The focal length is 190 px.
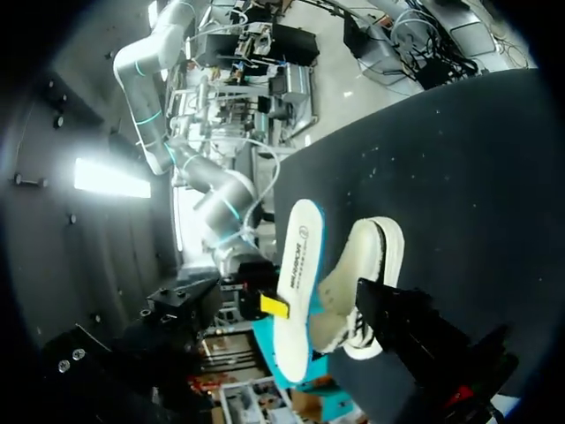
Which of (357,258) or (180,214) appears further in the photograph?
(180,214)

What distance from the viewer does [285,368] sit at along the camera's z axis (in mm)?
194

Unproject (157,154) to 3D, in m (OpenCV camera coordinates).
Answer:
(-0.444, -0.215, 0.496)

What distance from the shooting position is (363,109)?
109.1cm

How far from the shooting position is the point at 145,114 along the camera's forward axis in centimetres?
36.6

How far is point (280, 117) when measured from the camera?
2156mm

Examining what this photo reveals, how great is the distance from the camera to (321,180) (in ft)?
1.404

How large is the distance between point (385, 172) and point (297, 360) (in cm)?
28.6

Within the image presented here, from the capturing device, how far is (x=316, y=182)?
1.481 feet

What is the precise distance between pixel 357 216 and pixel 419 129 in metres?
0.190

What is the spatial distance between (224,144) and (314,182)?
4149 millimetres

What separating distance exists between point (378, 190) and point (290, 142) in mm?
2258

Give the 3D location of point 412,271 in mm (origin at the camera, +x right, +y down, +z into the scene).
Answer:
(176, 77, 213)

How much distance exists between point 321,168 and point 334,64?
1.600 m

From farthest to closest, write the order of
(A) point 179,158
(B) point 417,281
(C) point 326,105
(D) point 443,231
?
(C) point 326,105 → (A) point 179,158 → (B) point 417,281 → (D) point 443,231

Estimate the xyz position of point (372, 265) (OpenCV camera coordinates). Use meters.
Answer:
(0.110, 0.063, 0.221)

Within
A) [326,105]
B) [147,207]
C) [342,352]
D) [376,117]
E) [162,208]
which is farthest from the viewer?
[162,208]

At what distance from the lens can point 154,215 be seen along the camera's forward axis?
4.436 metres

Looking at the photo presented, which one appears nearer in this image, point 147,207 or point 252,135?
point 252,135

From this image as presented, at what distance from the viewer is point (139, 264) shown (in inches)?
133.88

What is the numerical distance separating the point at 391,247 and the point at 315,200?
0.860ft

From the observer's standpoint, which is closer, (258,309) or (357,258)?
(357,258)

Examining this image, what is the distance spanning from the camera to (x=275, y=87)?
1.589 m
